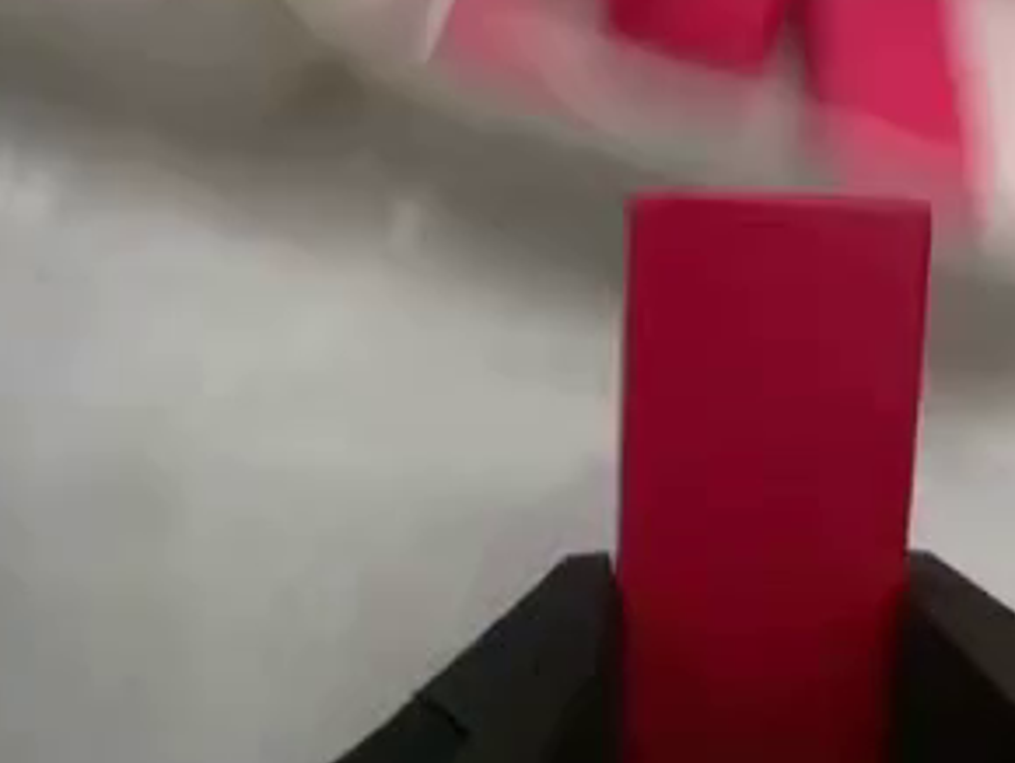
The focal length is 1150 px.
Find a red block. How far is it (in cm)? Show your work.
Position in the image: (764, 481)
Edge pixels: (619, 602), (895, 613)
Span in pixels = sqrt((895 - 619)^2 + (613 - 602)^2) = 276 px
True span: about 2.3 cm
Depth = focal length * true span / span in pixels = 1150 * 2.3 / 276 = 9.6 cm
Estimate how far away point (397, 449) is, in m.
0.245
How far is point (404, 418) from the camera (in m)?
0.246
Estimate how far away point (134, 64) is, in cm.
23.9
